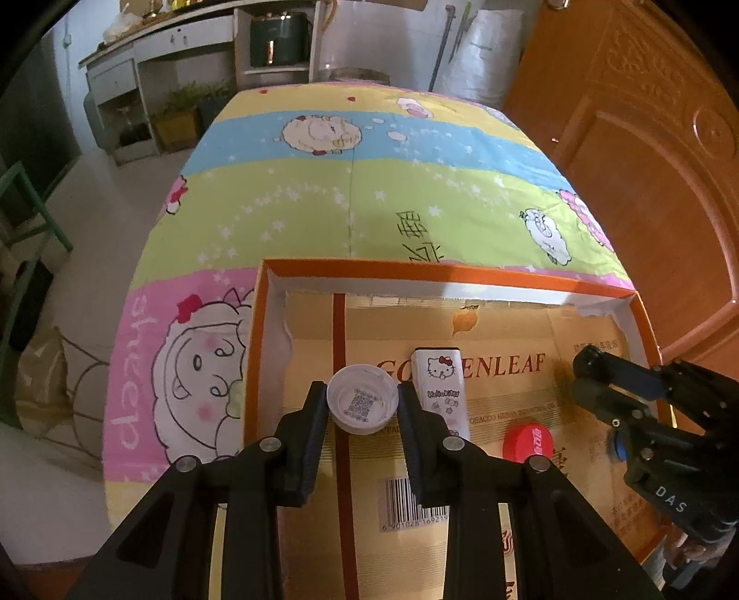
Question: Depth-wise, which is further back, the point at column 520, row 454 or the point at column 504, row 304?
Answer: The point at column 504, row 304

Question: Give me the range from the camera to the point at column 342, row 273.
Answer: Approximately 14.3 centimeters

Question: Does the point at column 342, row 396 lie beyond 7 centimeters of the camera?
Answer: Yes

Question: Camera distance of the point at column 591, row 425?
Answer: Approximately 14.0 centimeters

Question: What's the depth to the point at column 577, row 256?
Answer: Approximately 22.2 centimeters

